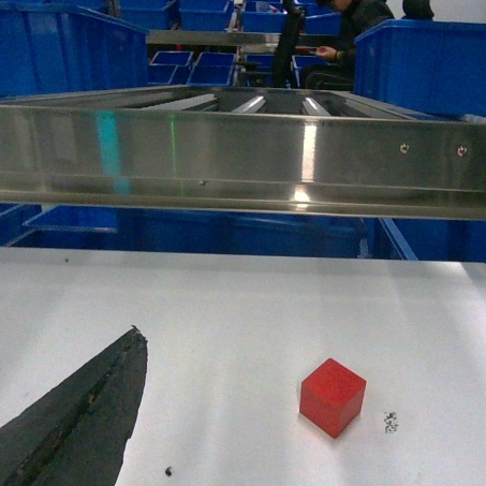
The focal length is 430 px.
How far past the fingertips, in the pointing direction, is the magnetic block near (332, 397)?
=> 137 mm
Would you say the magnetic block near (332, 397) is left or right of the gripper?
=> right
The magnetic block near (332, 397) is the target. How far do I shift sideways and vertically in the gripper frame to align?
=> 22 mm right, 176 mm down
